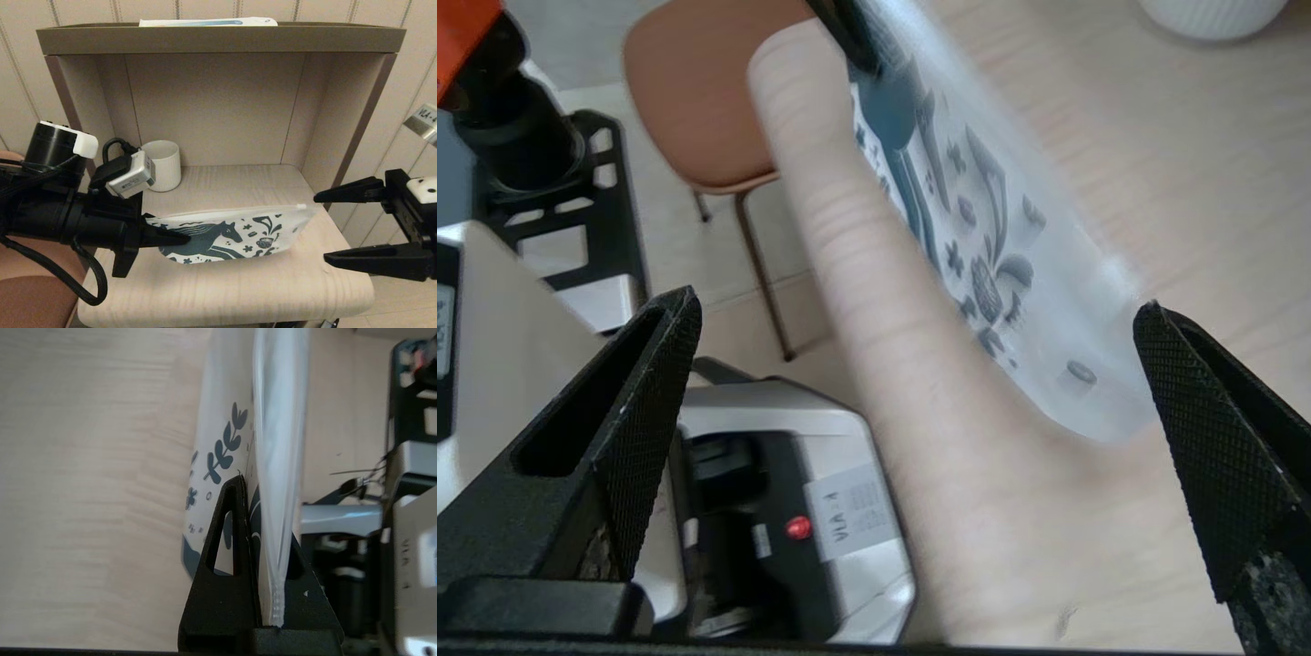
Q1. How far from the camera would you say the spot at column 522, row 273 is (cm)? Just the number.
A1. 30.1

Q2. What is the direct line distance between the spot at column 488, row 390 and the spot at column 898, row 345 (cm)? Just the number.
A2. 18.2

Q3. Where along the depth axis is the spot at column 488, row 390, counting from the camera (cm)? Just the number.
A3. 23.9

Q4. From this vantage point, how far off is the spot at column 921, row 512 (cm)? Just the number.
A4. 26.5

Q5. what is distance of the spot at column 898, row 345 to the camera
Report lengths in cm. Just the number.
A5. 29.6

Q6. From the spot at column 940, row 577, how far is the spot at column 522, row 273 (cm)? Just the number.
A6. 25.5

